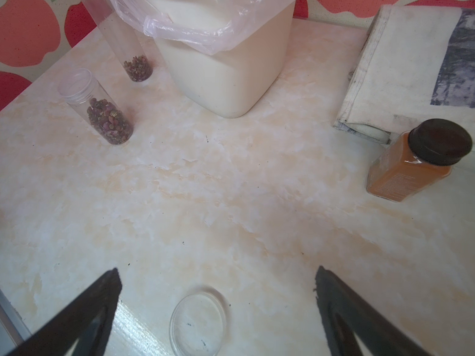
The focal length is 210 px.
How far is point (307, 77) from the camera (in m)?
0.389
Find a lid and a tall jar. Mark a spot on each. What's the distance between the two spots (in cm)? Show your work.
Lid: pixel (440, 142), depth ≈ 19.2 cm
Tall jar: pixel (81, 90), depth ≈ 29.8 cm
Difference in the image plane ≈ 41.4 cm
Depth difference = 29.8 - 19.2 = 10.6 cm
Straight-line distance = √(difference in the image plane² + depth difference²) = √(41.4² + 10.6²) = 42.7 cm
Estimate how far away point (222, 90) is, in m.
0.311
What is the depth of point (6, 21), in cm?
49.8
